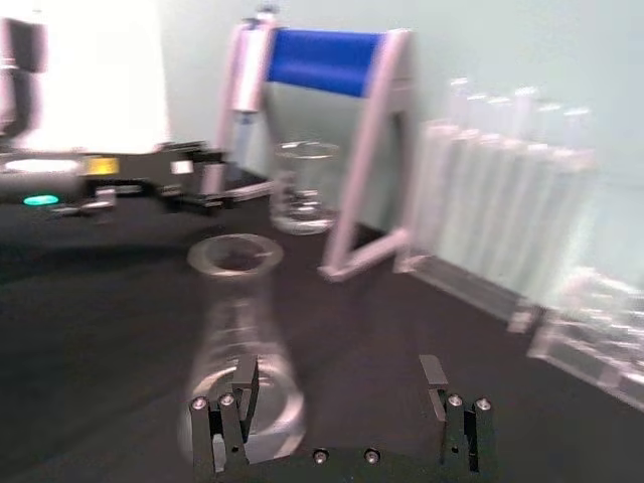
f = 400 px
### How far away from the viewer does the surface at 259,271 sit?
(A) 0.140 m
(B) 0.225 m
(B)

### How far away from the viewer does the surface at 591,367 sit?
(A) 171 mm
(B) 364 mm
(B)

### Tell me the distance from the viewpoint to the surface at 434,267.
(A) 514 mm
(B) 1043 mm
(A)

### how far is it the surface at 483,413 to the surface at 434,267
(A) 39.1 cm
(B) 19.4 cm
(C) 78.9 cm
(A)

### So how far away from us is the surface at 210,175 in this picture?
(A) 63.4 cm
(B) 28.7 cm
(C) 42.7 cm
(A)

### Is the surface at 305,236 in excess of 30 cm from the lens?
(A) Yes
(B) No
(A)

